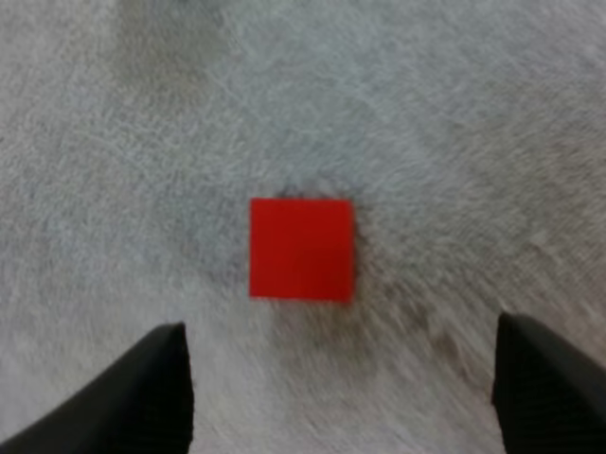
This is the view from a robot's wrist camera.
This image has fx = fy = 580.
Exceeds 2.1 cm in width: the red cube?
Answer: yes
What's the depth to the red cube?
Answer: Around 22.6 cm.
